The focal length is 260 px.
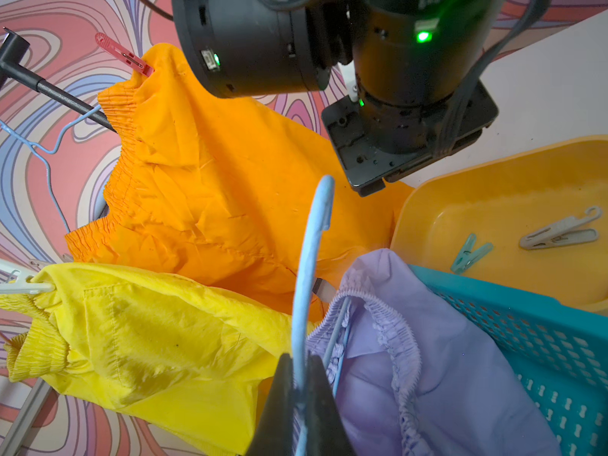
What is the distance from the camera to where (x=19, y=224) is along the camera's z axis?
1.739ft

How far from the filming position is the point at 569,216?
0.284 meters

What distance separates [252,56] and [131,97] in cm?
27.0

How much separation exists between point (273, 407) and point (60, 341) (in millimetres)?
379

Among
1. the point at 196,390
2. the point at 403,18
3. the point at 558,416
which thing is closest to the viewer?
the point at 403,18

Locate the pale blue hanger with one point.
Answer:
(314, 236)

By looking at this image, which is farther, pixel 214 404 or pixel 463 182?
pixel 214 404

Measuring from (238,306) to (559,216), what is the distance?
0.366 metres

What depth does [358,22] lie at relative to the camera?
0.321 feet

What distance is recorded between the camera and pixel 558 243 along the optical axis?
28.0cm

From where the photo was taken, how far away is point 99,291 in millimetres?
240

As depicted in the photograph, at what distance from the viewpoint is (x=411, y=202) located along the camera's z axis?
41.2cm

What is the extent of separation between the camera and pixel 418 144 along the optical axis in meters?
0.163

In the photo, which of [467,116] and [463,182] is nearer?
[467,116]

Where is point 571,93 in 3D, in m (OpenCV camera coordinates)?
(0.349, -0.165, 0.342)

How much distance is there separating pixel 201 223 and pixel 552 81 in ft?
1.733

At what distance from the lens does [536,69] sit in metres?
0.399

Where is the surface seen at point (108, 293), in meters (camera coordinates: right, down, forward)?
(-0.192, 0.060, 0.244)
